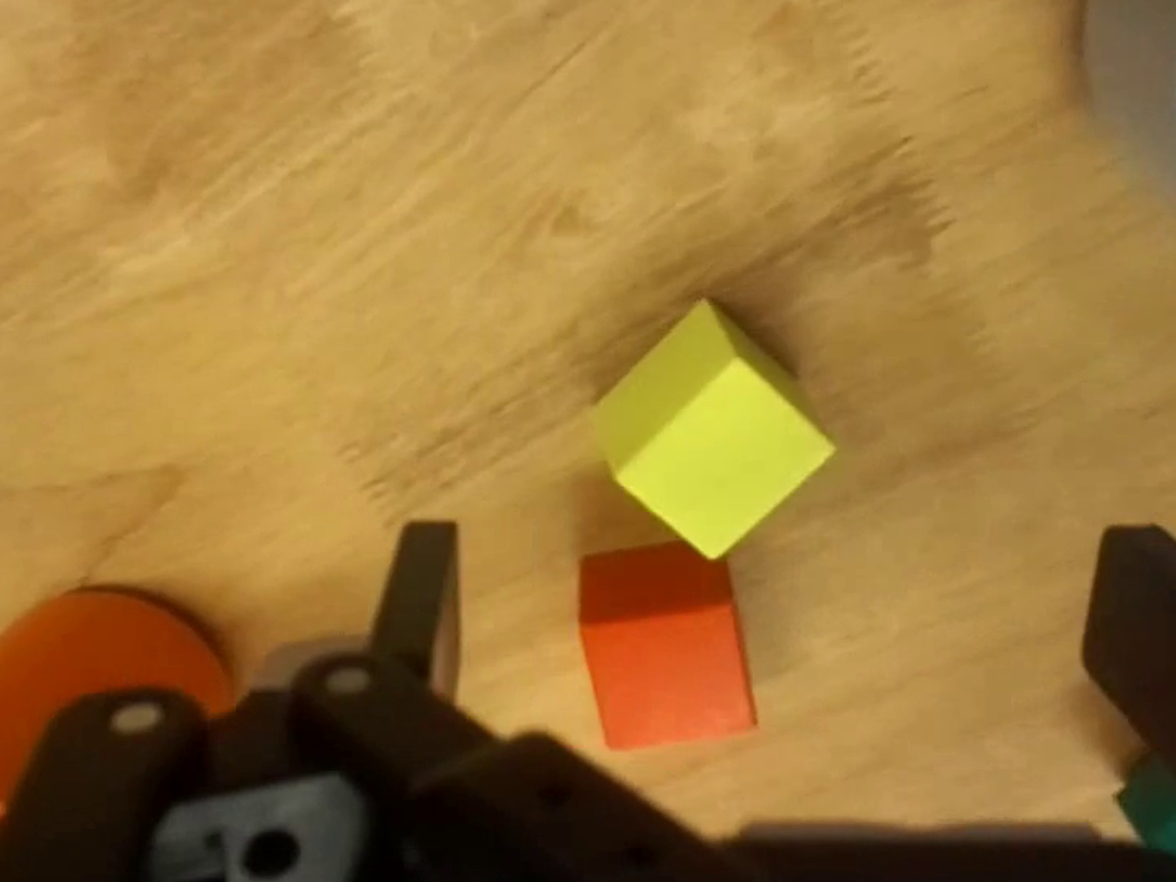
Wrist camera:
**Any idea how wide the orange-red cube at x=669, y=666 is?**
3.2 centimeters.

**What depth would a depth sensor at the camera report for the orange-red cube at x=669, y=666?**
24.5 centimeters.

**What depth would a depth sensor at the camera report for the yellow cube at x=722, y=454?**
22.2 centimeters.

